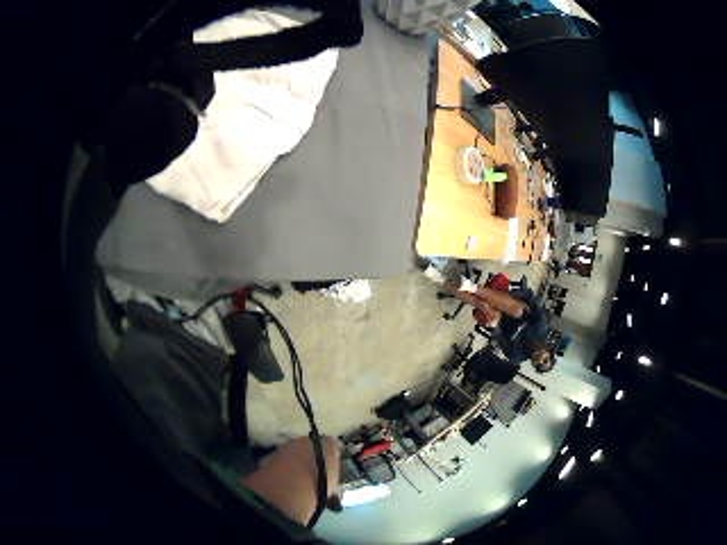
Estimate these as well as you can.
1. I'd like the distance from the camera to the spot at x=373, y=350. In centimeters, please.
About 163.2 centimeters.
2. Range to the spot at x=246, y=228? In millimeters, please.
Maybe 222 millimeters.
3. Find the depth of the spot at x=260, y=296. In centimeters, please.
Maybe 112.2 centimeters.
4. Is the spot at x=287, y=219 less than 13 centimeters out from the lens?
no
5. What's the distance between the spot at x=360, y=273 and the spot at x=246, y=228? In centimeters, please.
roughly 20.2 centimeters
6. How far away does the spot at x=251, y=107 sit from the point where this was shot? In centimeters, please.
The spot at x=251, y=107 sits about 14.3 centimeters away.
